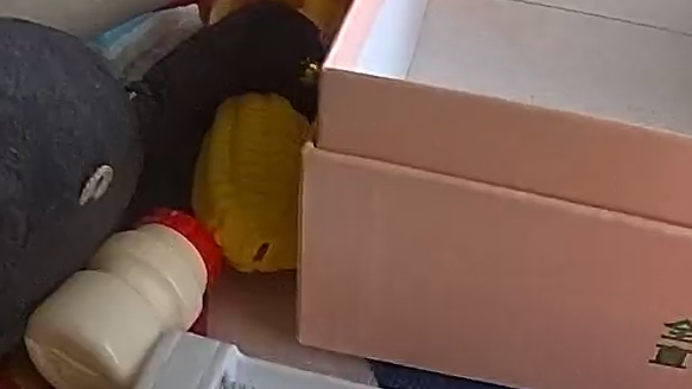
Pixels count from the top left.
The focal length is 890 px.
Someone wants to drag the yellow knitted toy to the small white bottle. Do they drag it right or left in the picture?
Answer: left
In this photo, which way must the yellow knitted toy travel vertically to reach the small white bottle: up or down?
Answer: down
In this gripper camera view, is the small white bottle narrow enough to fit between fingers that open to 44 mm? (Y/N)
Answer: Y
